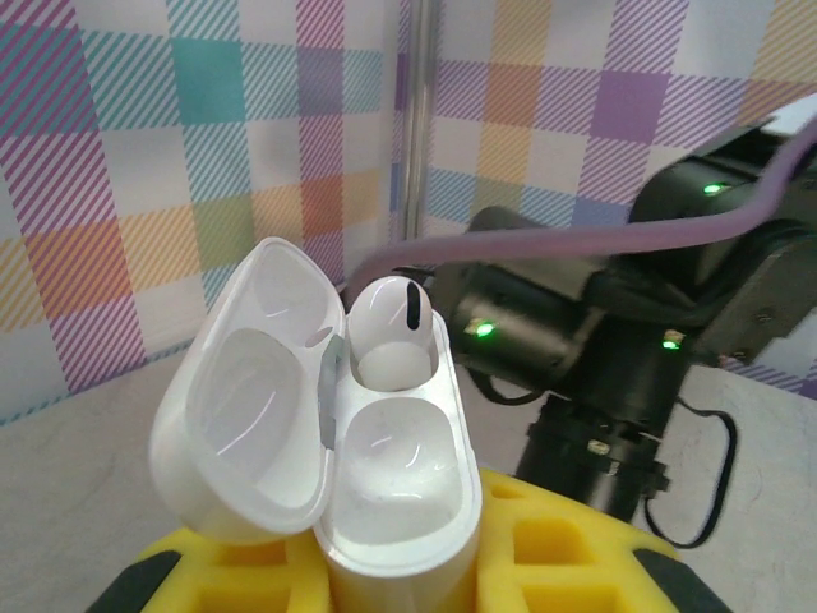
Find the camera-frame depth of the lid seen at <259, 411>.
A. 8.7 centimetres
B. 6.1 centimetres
B.
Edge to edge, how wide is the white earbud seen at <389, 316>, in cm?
1.4 centimetres
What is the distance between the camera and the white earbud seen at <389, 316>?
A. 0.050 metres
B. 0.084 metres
B.
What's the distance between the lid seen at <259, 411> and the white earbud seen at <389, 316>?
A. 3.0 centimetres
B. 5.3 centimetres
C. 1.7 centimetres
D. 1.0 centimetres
A.
